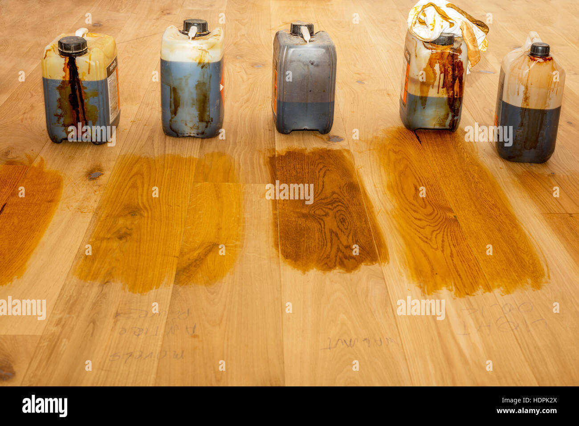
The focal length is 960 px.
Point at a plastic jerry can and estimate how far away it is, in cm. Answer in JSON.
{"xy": [529, 102], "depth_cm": 186.4}
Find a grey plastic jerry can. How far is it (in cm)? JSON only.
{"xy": [303, 79], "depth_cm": 195.1}
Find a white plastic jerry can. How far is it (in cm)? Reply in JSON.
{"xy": [81, 87], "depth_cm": 187.2}
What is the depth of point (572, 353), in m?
1.465
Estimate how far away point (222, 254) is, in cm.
162.4
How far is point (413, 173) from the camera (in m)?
1.896
